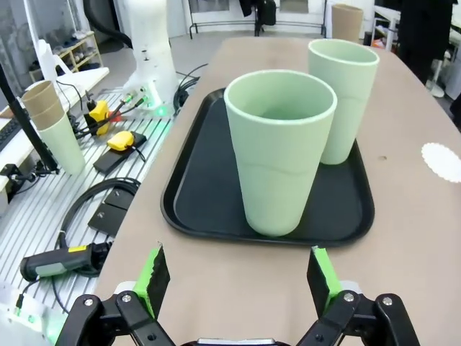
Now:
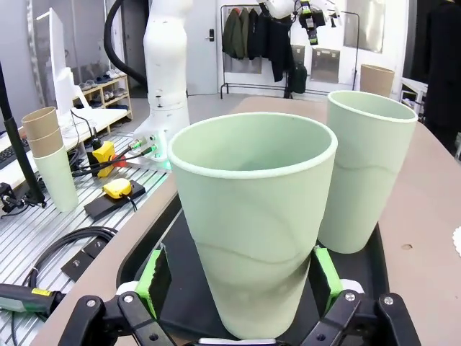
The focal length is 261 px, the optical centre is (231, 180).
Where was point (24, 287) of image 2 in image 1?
[58, 250]
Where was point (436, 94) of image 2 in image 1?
[409, 24]
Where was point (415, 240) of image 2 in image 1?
[389, 152]
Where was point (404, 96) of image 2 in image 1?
[377, 23]
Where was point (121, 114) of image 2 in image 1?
[104, 72]
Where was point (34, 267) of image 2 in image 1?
[61, 230]
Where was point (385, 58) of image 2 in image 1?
out of view
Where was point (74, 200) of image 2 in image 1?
[82, 160]
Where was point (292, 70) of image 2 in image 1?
[261, 4]
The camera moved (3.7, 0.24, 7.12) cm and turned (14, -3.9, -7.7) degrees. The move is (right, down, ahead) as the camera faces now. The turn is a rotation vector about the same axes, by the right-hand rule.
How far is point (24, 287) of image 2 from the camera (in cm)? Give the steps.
In image 1: (58, 250)
Lens distortion: too large to triangulate
Estimated depth ~ 31.4 cm
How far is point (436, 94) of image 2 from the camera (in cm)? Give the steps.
In image 1: (409, 24)
Lens distortion: too large to triangulate
Estimated depth ~ 146.8 cm
